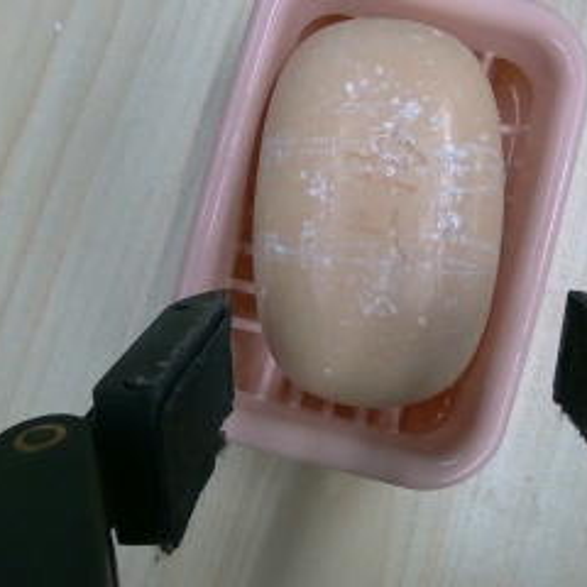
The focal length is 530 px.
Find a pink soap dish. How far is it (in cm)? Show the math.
Location: (556, 147)
Edge pixels: (205, 178), (549, 264)
Span in pixels = sqrt((549 - 205)^2 + (264 - 178)^2) = 355 px
Physical span ≈ 8.4 cm
Distance = focal length * physical span / span in pixels = 530 * 8.4 / 355 = 12.5 cm
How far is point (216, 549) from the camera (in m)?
0.16
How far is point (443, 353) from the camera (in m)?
0.12
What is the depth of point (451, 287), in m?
0.12
